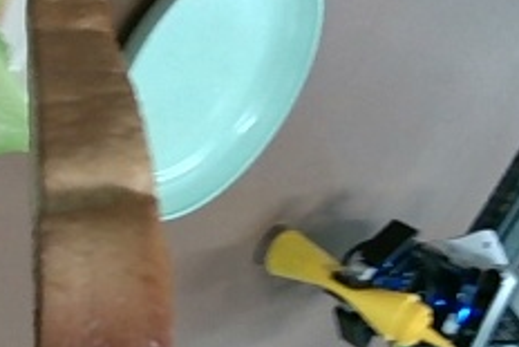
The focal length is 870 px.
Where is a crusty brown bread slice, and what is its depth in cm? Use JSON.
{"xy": [106, 276], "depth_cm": 10.8}
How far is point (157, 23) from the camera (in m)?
0.488
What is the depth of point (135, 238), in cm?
11.1
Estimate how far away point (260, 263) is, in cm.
84.5
